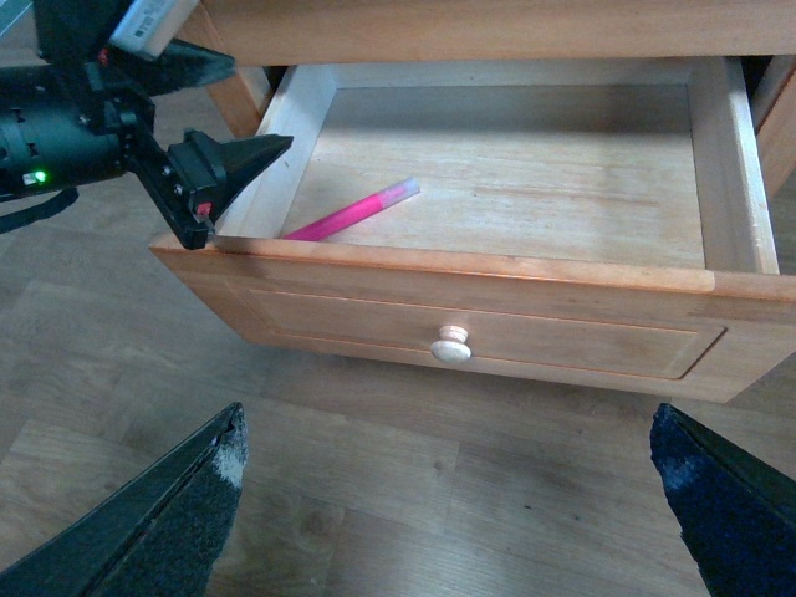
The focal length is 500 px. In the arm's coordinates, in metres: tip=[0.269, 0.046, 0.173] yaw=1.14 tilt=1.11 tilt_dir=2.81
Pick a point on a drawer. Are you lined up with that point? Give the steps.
Drawer: pixel (734, 163)
Going straight down, the gripper lands at: (493, 586)
Gap right in the image ~ 0.177 m
Gap up in the image ~ 0.207 m
Image right, in the arm's axes = (cos(yaw), sin(yaw)) = (cos(1.14), sin(1.14)) = (0.418, 0.909)
Image up, in the arm's axes = (-sin(yaw), cos(yaw)) = (-0.909, 0.418)
Move = gap right * image right + gap up * image up = 0.177 * (0.418, 0.909) + 0.207 * (-0.909, 0.418) = (-0.114, 0.247) m
Target = tip + move = (0.269, 0.046) + (-0.114, 0.247) = (0.155, 0.293) m
Distance to move = sqrt((-0.114)**2 + 0.247**2) = 0.272 m
Lined up (within 0.02 m)? 0.272 >= 0.02, so no
